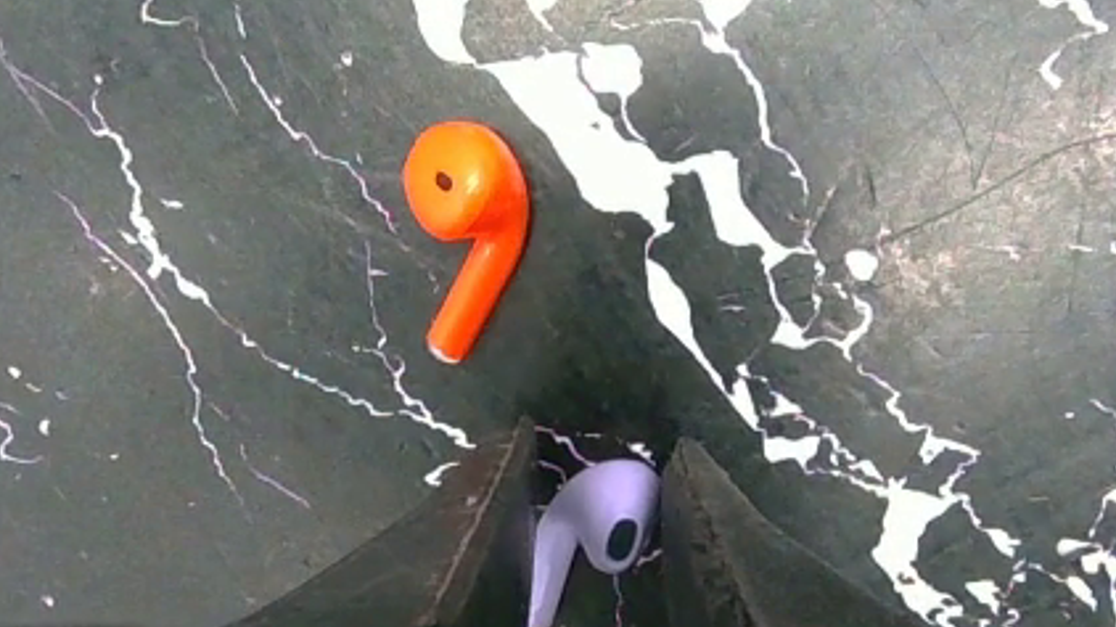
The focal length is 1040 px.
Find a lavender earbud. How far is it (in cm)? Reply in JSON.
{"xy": [601, 514], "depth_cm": 15.1}
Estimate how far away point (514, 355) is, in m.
0.149
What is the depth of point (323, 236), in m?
0.147
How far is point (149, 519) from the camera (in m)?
0.159
